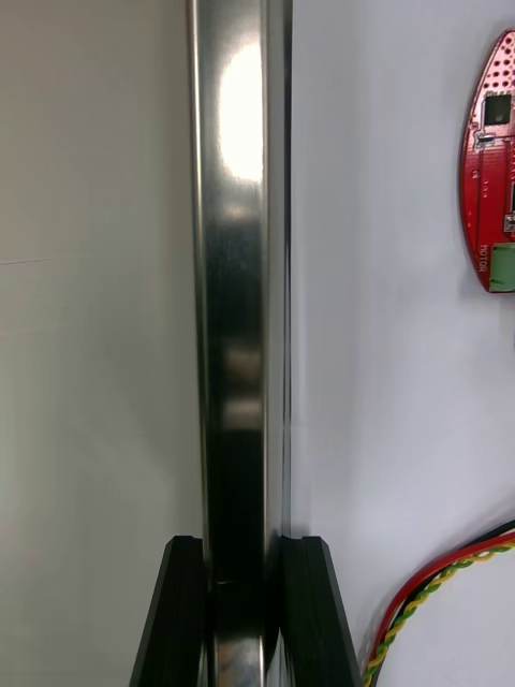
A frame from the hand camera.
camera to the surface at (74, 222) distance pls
104 mm
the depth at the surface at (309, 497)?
121 mm
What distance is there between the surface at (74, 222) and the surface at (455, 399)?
109 mm
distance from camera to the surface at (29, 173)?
102 mm
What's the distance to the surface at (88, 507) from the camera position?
121 mm
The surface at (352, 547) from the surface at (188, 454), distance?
56 mm
